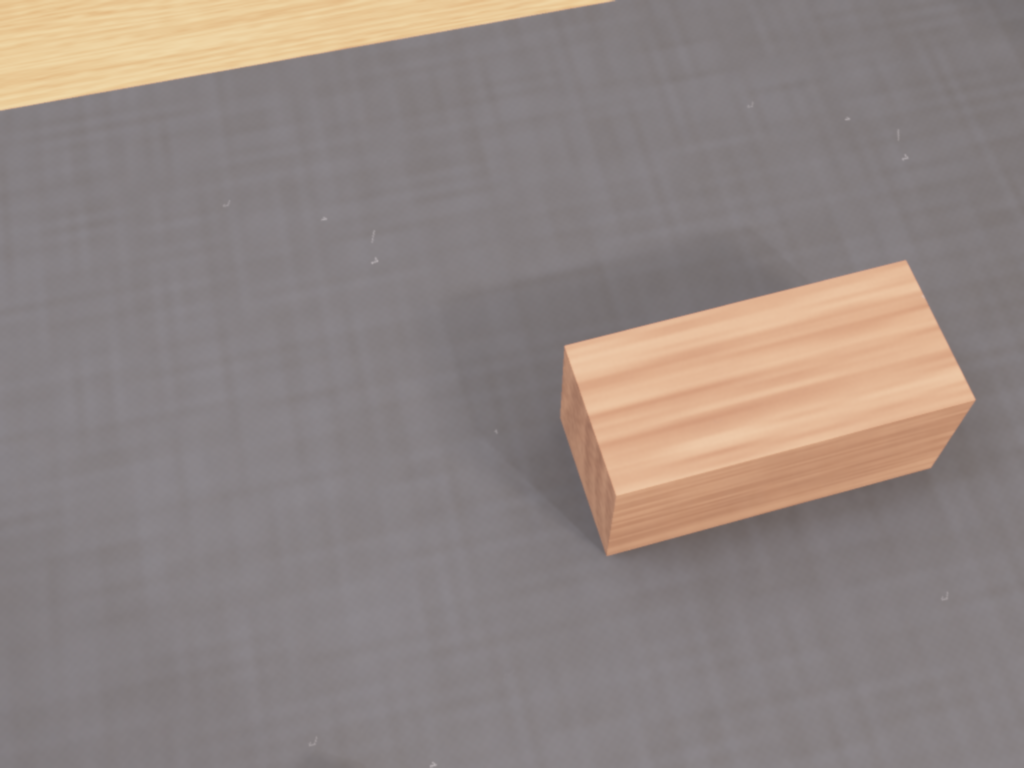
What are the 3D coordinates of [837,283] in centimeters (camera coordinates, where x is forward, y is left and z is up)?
(32.3, -7.8, 2.4)

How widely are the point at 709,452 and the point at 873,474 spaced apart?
0.06m

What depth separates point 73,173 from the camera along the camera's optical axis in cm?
38.6

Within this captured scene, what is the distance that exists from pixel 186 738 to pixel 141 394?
92 mm

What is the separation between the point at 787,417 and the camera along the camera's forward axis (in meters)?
0.31

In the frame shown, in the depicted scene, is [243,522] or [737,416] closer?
[737,416]

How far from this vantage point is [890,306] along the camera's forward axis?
0.32 meters

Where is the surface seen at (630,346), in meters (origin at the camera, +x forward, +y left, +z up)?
(0.315, -0.028, 0.009)

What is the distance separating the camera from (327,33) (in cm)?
164.7

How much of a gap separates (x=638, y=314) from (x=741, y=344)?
2.07 inches

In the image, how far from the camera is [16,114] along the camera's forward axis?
0.40 m

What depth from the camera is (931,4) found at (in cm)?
41.4

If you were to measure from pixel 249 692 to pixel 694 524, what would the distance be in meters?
0.11

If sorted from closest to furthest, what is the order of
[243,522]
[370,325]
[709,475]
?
1. [709,475]
2. [243,522]
3. [370,325]

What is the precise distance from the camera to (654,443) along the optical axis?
304 millimetres

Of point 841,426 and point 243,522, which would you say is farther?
point 243,522

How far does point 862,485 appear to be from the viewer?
0.34m

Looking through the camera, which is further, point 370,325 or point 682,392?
point 370,325

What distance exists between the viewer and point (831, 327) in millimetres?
318

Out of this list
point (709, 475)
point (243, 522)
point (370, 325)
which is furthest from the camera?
point (370, 325)

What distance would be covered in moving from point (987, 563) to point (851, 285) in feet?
0.25

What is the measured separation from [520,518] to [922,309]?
0.11 metres

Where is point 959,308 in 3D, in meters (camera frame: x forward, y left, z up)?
(0.364, -0.121, 0.020)
